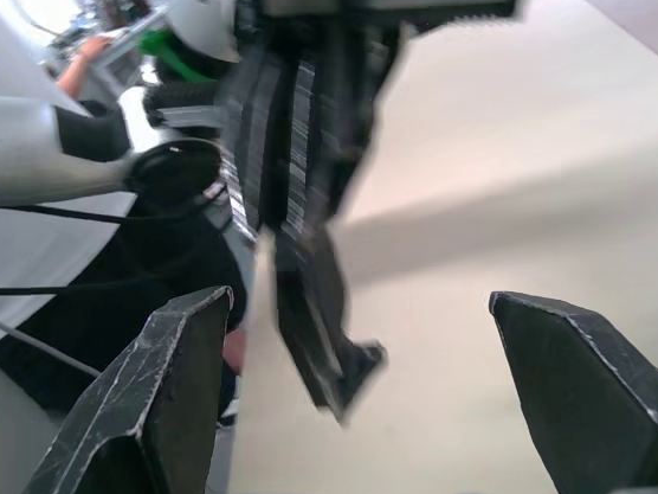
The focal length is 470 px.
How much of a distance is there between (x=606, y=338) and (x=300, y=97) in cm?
9.0

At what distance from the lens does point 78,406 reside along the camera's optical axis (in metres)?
0.062

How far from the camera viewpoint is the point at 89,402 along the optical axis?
63mm

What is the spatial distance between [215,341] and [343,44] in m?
0.083

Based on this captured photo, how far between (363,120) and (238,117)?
34 millimetres

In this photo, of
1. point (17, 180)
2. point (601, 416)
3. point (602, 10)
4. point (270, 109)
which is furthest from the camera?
point (602, 10)

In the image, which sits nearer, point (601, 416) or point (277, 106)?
point (601, 416)

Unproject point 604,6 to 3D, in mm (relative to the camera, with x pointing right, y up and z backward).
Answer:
(289, 252, -479)

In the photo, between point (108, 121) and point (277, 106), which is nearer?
point (277, 106)

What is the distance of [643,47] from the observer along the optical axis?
1.328 ft

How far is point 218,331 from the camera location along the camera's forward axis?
3.67 inches

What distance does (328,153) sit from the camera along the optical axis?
0.118m

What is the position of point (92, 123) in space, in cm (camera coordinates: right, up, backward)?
(-15.4, 8.0, -30.2)

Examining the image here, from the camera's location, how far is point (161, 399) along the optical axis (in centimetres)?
6.4

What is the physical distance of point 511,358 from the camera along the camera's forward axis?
9.6 cm

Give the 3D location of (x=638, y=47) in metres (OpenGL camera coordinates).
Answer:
(0.276, 0.178, -0.408)

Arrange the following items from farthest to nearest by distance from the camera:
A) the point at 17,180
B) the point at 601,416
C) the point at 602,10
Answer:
the point at 602,10 → the point at 17,180 → the point at 601,416

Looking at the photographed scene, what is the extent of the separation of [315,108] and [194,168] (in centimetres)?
20.8

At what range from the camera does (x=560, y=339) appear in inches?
3.05

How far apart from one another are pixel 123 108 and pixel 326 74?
242mm

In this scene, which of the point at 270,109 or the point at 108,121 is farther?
the point at 108,121

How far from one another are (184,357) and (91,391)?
14mm

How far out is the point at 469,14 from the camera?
0.391ft
